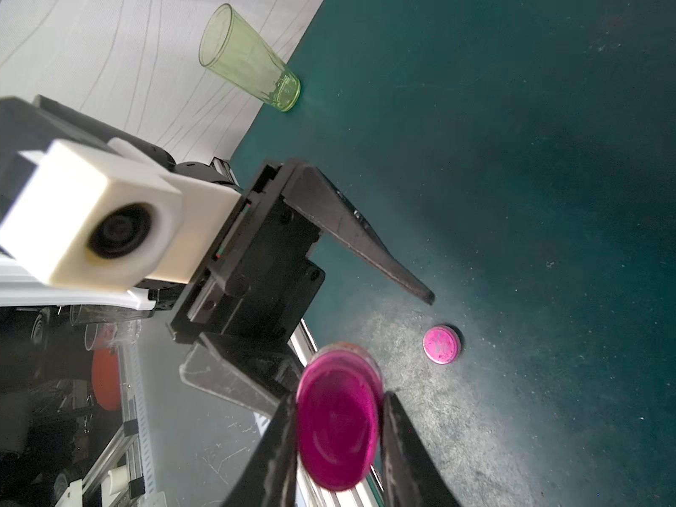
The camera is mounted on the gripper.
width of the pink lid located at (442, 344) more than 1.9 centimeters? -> Yes.
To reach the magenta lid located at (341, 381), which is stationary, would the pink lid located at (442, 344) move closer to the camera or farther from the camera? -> Closer.
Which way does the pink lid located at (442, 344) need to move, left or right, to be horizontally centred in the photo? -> Left.
